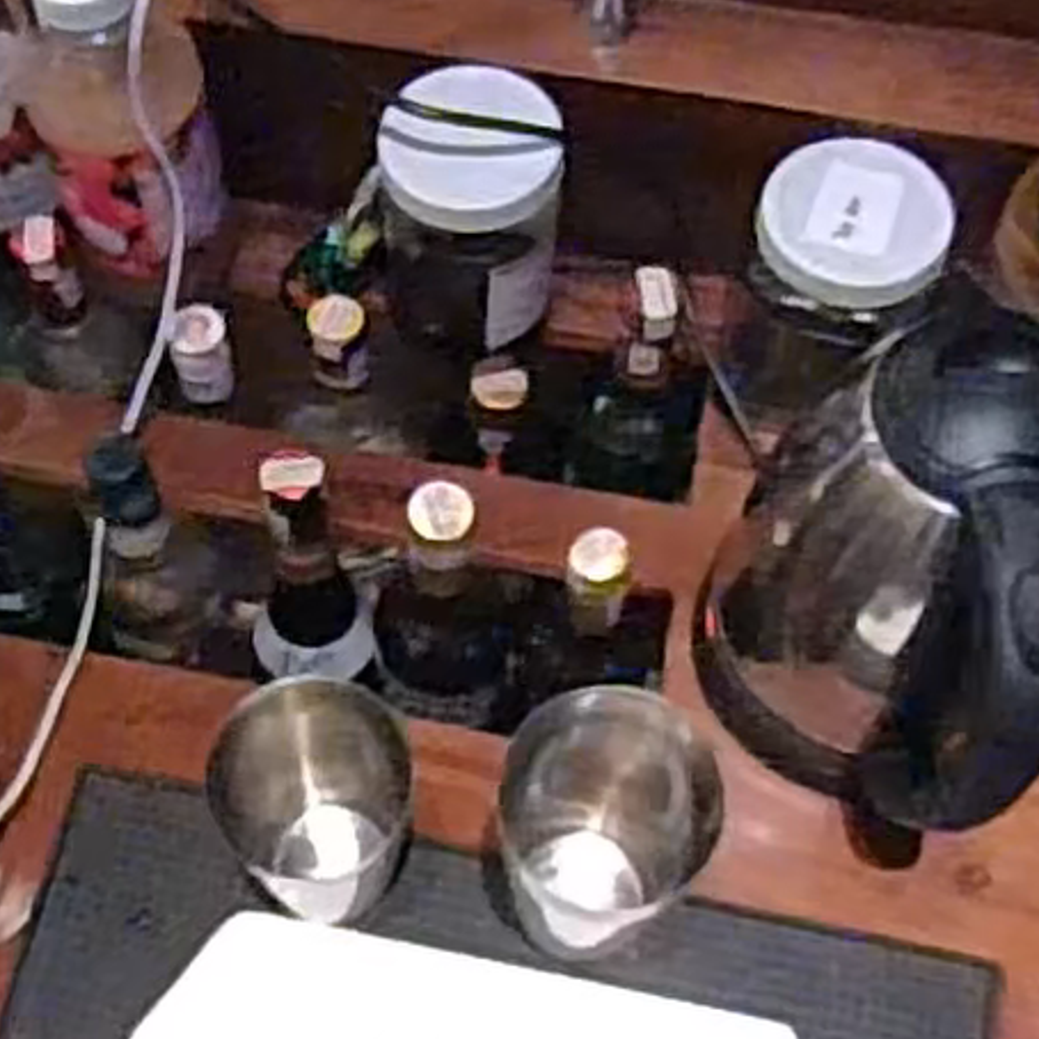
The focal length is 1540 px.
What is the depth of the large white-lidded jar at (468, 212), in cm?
78.3
